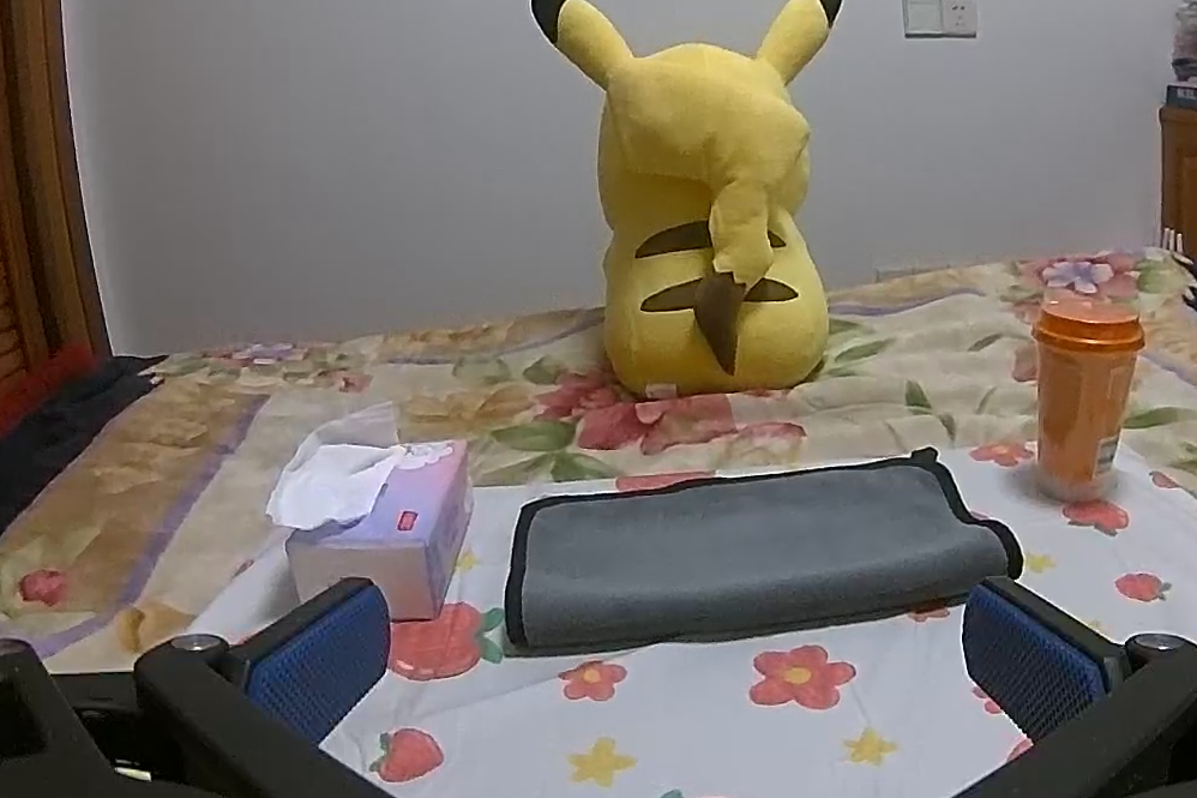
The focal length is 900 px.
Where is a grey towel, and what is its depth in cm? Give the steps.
Position in the image: (804, 547)
Edges: (507, 585), (994, 523)
Apparent span = √((994 - 507)² + (585 - 523)²) = 491 px
Real span ≈ 29.9 cm
Distance = focal length × real span / apparent span = 900 × 29.9 / 491 = 54.8 cm
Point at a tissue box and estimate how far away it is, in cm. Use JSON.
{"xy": [404, 543], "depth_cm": 50.0}
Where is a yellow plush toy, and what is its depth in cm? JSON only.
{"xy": [717, 304], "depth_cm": 85.5}
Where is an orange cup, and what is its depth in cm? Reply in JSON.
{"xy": [1090, 342], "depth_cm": 56.6}
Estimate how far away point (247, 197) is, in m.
1.793
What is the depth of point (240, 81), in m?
1.708
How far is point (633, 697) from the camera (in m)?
0.440
